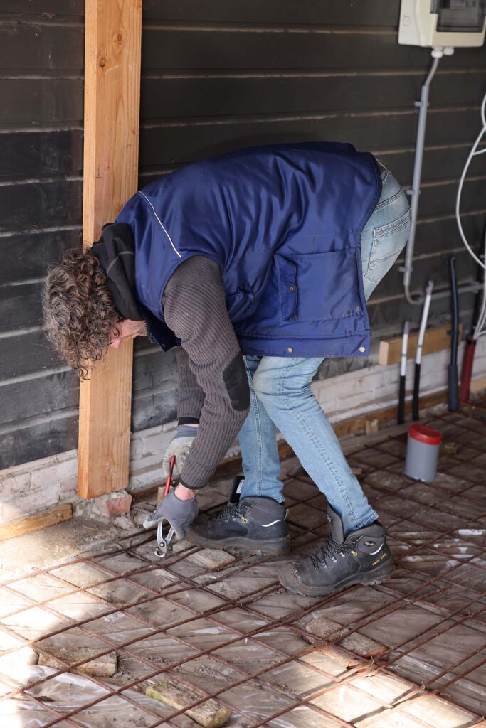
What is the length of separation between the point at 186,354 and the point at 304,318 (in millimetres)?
379

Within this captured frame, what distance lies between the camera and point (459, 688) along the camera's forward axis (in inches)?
89.2

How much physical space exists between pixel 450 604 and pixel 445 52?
7.09 ft

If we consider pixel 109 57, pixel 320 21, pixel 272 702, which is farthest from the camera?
pixel 320 21

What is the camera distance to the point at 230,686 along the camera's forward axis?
87.1 inches

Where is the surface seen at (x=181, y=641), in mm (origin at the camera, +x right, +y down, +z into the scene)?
(-163, 733, 2396)

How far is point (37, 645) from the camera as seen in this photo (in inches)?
92.4

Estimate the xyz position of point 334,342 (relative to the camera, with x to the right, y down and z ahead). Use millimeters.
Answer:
(250, -60, 2492)

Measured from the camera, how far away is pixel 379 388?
13.1ft

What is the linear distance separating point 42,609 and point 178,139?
1498 millimetres

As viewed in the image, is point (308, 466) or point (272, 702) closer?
point (272, 702)

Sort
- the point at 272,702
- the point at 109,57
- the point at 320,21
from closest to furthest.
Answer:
the point at 272,702 → the point at 109,57 → the point at 320,21

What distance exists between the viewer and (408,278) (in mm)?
3873

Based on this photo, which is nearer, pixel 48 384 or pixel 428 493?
pixel 48 384

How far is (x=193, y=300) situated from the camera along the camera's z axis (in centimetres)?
212

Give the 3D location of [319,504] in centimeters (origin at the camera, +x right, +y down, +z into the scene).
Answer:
(27, 50, 325)

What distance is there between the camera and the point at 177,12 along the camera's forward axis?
9.13 ft

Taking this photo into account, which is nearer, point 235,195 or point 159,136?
point 235,195

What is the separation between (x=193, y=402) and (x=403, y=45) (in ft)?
5.88

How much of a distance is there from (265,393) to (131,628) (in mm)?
742

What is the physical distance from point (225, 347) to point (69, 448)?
1.01 meters

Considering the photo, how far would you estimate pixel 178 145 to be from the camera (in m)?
2.93

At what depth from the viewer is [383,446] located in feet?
12.5
